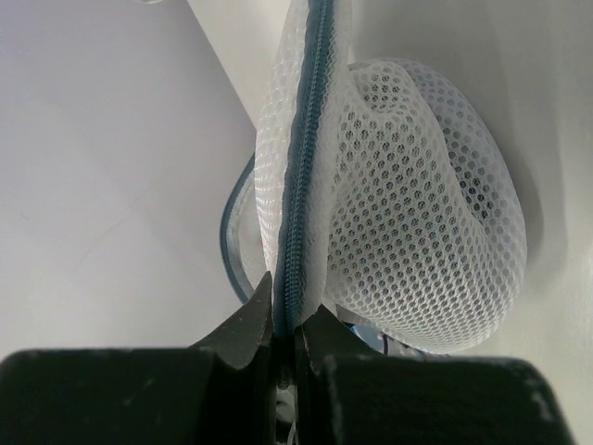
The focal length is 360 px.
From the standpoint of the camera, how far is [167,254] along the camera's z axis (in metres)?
0.743

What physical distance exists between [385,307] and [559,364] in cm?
13.0

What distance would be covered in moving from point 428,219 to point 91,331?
2.640 feet

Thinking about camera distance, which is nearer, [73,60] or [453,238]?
[453,238]

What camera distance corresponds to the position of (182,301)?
0.801 metres

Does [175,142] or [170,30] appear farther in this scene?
[175,142]

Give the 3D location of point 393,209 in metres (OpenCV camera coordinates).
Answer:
(0.034, -0.006, 0.129)

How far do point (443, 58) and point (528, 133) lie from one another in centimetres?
4.4

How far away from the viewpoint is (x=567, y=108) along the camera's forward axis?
0.108 m

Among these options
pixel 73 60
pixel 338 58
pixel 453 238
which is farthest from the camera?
pixel 73 60

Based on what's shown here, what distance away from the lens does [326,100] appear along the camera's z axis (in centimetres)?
9.5

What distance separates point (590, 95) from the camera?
0.330ft

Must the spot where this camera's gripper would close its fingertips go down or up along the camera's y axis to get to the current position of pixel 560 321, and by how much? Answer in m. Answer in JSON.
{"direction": "down", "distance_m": 0.026}

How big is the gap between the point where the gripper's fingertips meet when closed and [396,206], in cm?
5.1

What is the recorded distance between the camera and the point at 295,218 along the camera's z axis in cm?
9.5

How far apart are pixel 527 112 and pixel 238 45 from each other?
0.371 meters

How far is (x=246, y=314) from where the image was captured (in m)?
0.094

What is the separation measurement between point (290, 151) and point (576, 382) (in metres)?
0.205

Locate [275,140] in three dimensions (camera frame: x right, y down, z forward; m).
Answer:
(-0.006, -0.025, 0.108)

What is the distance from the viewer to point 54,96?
0.563m

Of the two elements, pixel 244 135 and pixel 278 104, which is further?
pixel 244 135

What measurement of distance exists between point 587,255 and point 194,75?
2.062 ft

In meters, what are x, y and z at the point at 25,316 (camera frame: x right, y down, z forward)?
(-0.514, 0.172, 0.680)

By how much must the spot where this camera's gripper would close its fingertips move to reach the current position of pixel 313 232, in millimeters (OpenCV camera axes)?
(8, -18, -52)

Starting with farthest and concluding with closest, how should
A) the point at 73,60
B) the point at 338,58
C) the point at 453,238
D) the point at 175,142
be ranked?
the point at 175,142
the point at 73,60
the point at 453,238
the point at 338,58

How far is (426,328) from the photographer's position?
14.8 cm

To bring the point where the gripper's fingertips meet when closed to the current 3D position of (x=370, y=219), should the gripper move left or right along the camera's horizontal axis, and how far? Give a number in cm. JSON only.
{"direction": "right", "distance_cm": 3.0}
